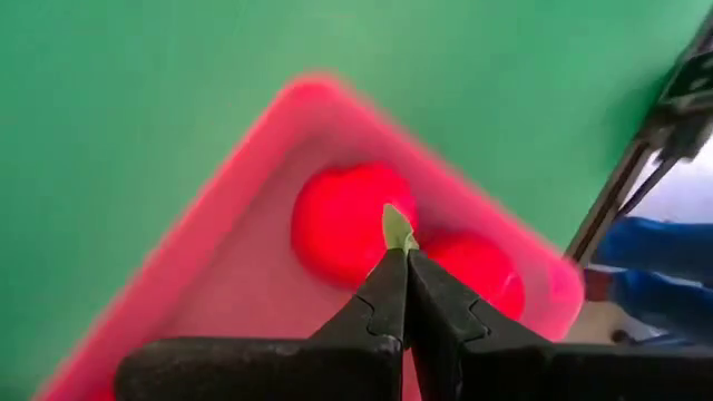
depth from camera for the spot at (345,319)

65 mm.

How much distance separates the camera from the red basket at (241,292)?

231 mm.

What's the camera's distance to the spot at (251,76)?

238 mm.

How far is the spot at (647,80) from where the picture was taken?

280 mm.

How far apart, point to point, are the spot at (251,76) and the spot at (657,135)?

296 mm.

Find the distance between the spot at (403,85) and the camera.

253 mm.

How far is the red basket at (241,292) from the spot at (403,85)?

178 mm.

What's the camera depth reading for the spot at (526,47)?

266 mm.

